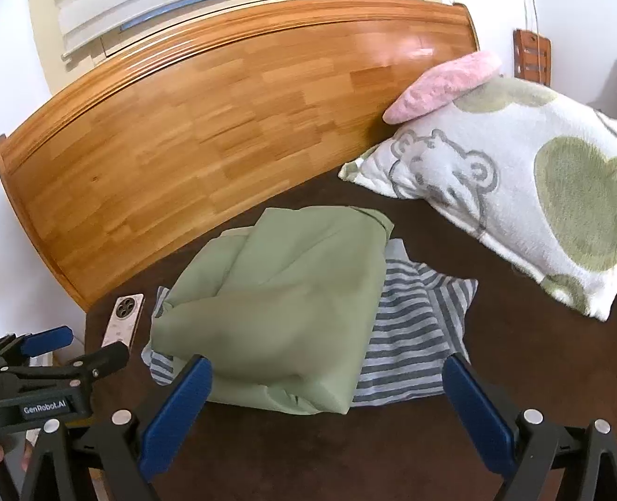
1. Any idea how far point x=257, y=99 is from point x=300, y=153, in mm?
168 millimetres.
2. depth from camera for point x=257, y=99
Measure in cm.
56.2 centimetres.
